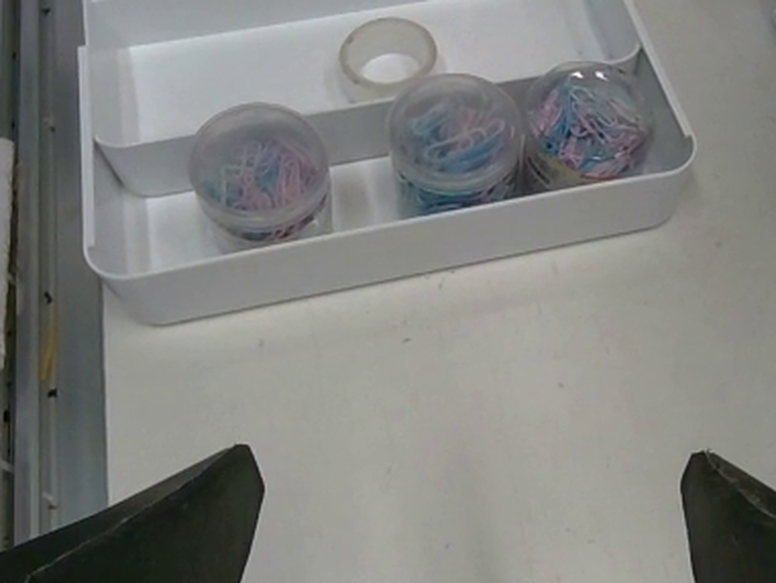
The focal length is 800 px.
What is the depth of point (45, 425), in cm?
35.5
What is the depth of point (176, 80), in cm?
41.7
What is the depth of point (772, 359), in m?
0.365
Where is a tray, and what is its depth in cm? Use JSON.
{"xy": [206, 23], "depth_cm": 42.4}
